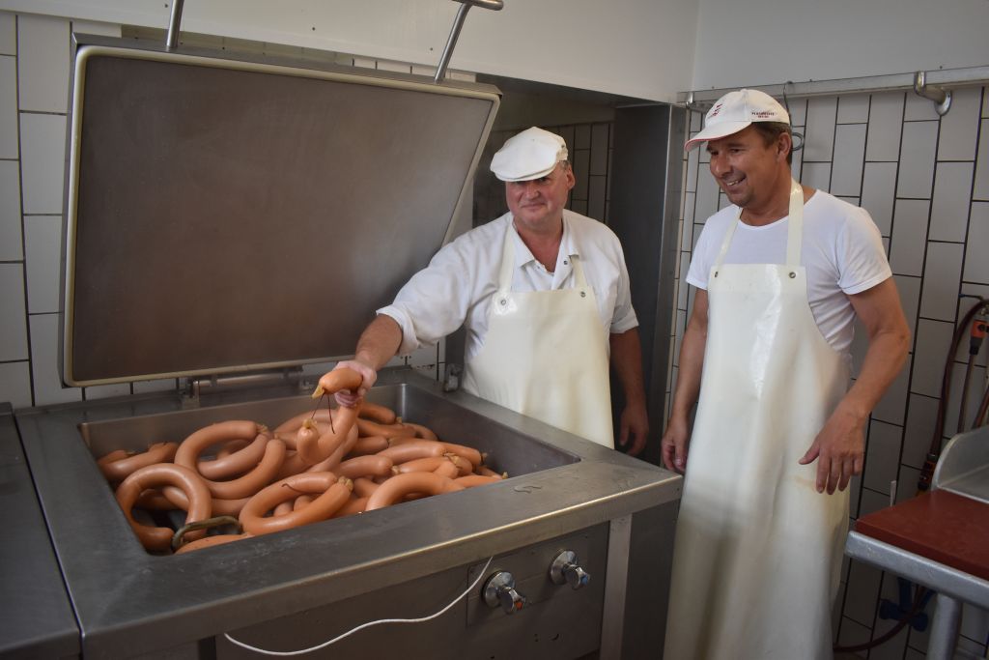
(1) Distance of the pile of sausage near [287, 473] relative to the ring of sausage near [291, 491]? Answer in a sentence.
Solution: The estimated distance from the pile of sausage near [287, 473] to the ring of sausage near [291, 491] is 0.15 m.
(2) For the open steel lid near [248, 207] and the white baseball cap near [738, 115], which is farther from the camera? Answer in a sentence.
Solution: Out of the open steel lid near [248, 207] and the white baseball cap near [738, 115], the one further from the camera is the white baseball cap.
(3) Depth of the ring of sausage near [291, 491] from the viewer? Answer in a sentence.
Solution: The camera is separated from the ring of sausage near [291, 491] by 2.17 m.
